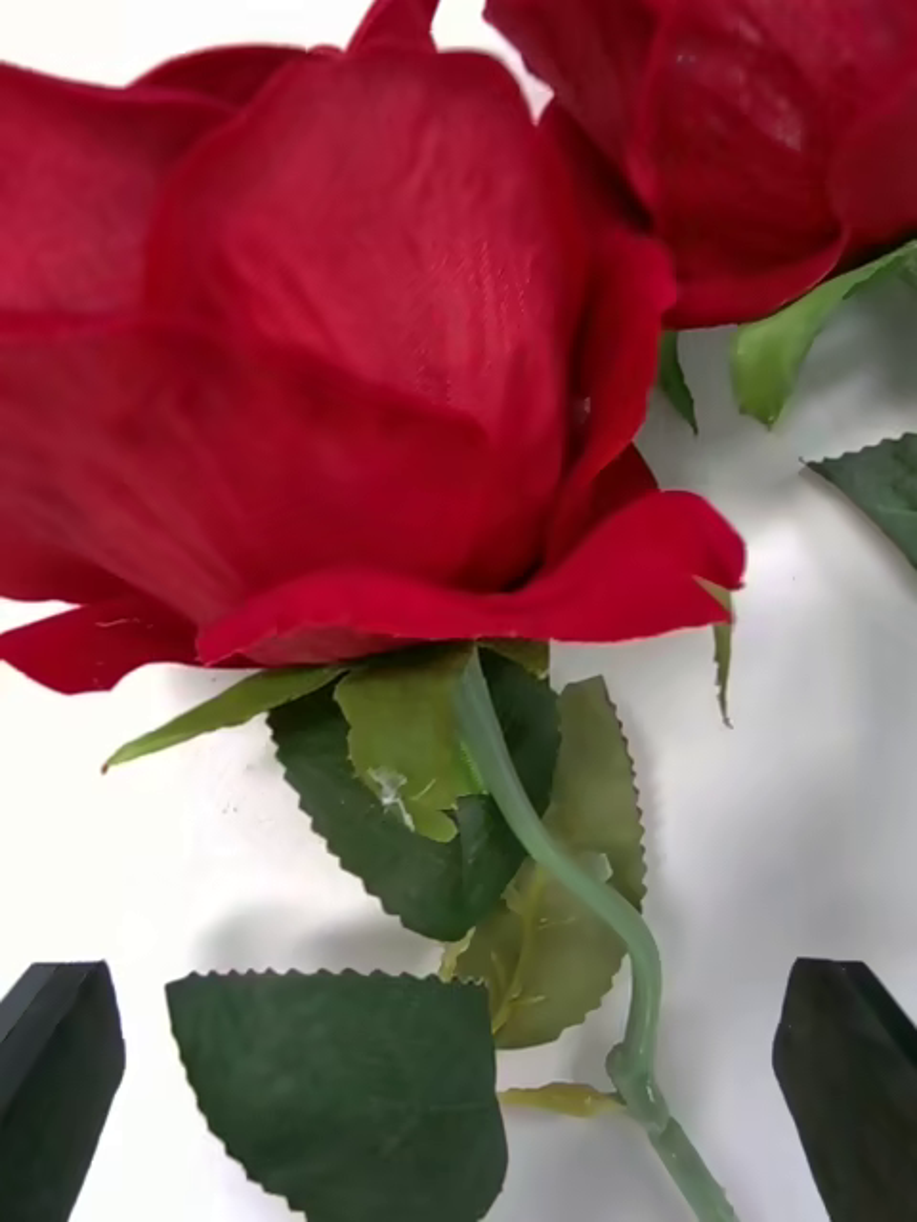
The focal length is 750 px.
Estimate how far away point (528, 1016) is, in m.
0.12
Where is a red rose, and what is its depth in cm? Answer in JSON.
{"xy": [256, 354], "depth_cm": 5.7}
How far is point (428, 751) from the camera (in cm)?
7.4
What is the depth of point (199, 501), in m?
0.07
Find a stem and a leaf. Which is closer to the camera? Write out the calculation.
Stem: at (631, 1066), depth ~ 12.1 cm
Leaf: at (348, 1096), depth ~ 9.0 cm
Depths: 9.0 < 12.1
Answer: leaf
